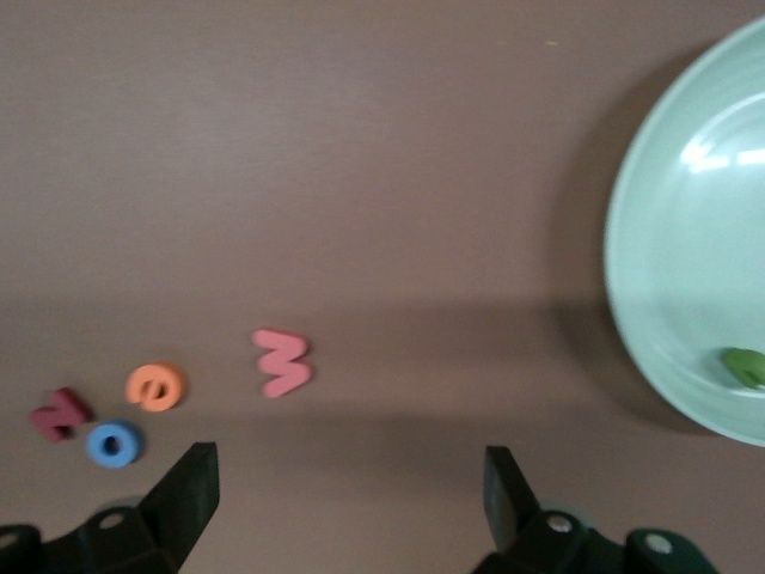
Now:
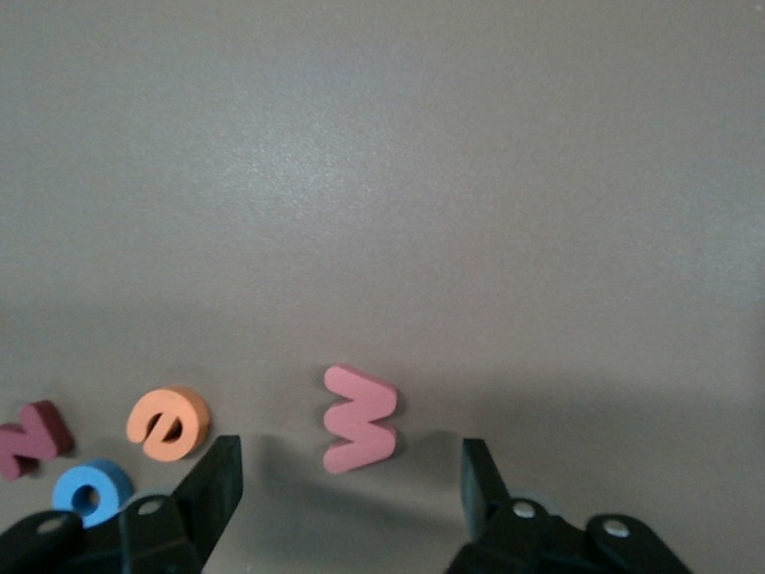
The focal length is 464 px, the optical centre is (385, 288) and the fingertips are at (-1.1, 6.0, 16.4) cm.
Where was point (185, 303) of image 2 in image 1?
[150, 302]
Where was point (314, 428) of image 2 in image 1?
[254, 372]
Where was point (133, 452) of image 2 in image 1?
[136, 409]
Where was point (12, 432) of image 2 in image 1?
[47, 411]
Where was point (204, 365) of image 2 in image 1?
[173, 343]
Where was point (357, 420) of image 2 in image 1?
[281, 361]
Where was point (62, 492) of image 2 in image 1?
[93, 444]
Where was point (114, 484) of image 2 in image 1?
[128, 433]
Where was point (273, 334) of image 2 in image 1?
[214, 314]
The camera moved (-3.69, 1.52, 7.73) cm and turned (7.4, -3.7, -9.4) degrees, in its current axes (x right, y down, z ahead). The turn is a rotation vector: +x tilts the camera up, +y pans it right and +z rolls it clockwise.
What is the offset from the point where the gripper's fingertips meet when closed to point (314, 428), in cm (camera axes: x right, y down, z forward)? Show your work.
Match in image 1: (254, 372)
Lens distortion: small
With the camera's turn undone = (254, 372) rotated by (-7.4, 3.7, 9.4) degrees = (265, 413)
Disparity in x = 265 - 314 = -49 px
Pixels from centre = 265 - 385 = -120 px
Depth = (focal length × move right - pixels from centre × move ahead) / disparity = (464 × (-3.69) - (-120) × 7.73) / (-49) = (-1712.16 - (-927.6)) / (-49) = -784.56 / (-49) = 16.0 cm
Right of the camera = (x - centre x) × depth / focal length = (314 - 385) × 16.0 / 464 = -2.4 cm
Down from the camera = (y - centre y) × depth / focal length = (428 - 288) × 16.0 / 464 = 4.8 cm
Offset = (right, down, depth) - fingertips = (-2.4, 4.8, 16.0) - (-1.1, 6.0, 16.4) = (-1.3, -1.2, -0.4) cm
Between the fingers? maybe
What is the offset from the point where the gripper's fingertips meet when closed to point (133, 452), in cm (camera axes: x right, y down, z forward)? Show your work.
Match in image 1: (136, 409)
Lens distortion: small
With the camera's turn undone = (136, 409) rotated by (-7.4, 3.7, 9.4) degrees = (144, 429)
Disparity in y = 429 - 452 = -23 px
Pixels from centre = 429 - 288 = 141 px
Depth = (focal length × move down - pixels from centre × move ahead) / disparity = (464 × 1.52 - 141 × 7.73) / (-23) = (705.28 - 1089.93) / (-23) = -384.65 / (-23) = 16.7 cm
Right of the camera ≈ -9.2 cm
Down from the camera ≈ 6.0 cm
Offset = (right, down, depth) - fingertips = (-9.2, 6.0, 16.7) - (-1.1, 6.0, 16.4) = (-8.1, 0.0, 0.3) cm
Between the fingers? no
